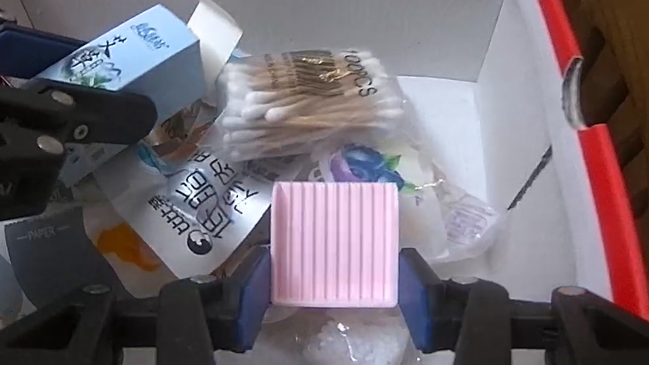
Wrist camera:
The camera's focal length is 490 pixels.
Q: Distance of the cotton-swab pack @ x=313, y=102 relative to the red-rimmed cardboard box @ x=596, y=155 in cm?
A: Around 10.1 cm
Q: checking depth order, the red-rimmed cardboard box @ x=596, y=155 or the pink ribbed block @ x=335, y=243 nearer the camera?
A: The red-rimmed cardboard box
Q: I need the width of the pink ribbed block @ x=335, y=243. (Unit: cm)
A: Around 4.0 cm
